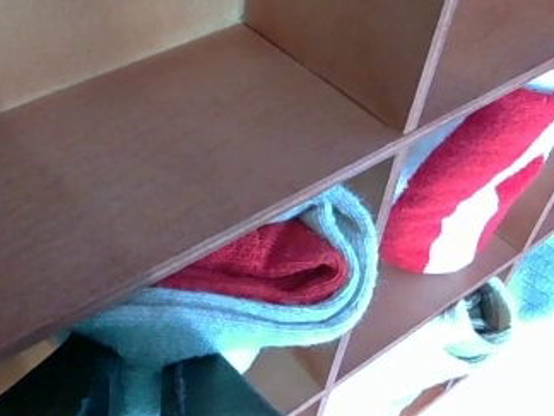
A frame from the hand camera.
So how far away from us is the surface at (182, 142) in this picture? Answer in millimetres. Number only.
111

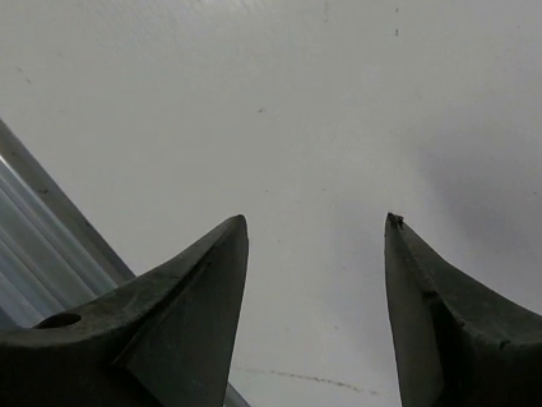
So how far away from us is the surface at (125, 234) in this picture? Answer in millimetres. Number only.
323

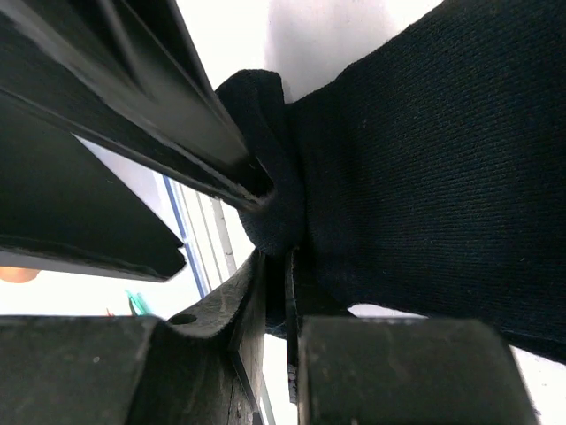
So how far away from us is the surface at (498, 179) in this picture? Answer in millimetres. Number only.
83

